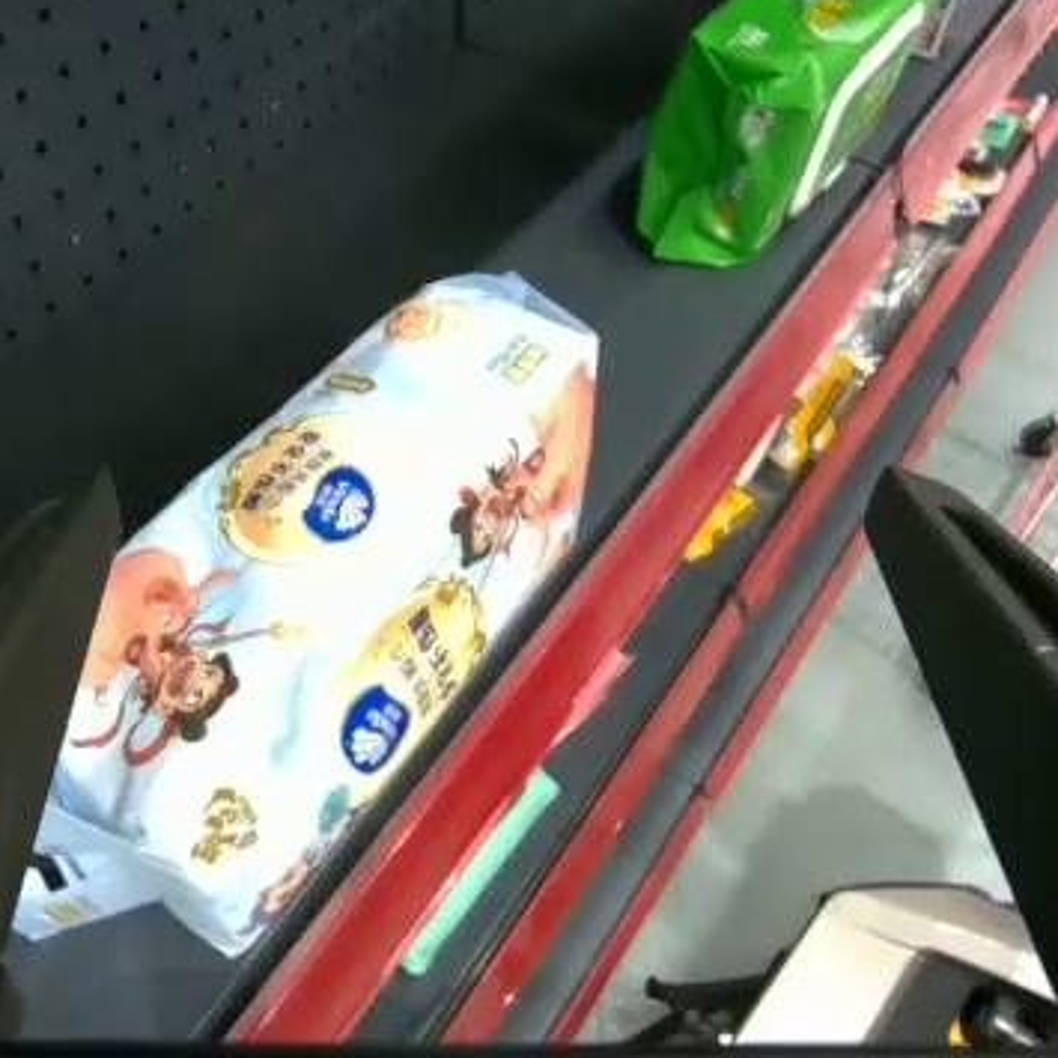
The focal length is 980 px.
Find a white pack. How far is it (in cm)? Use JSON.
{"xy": [338, 582], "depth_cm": 26.8}
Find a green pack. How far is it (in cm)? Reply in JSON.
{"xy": [767, 120], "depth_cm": 43.4}
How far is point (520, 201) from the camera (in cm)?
54.5
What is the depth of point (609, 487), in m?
0.411
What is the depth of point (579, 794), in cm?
74.5
